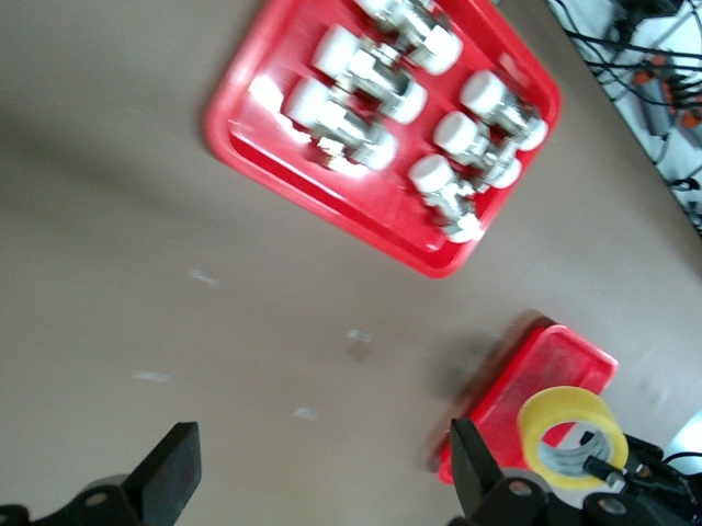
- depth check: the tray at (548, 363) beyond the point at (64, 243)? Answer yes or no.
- Yes
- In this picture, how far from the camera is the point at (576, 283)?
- 68.3 centimeters
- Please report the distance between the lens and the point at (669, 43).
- 54.9 centimeters
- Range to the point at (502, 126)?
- 47.0 centimeters
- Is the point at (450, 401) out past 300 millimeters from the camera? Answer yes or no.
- Yes
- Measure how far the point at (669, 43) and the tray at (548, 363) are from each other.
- 49.2 centimeters
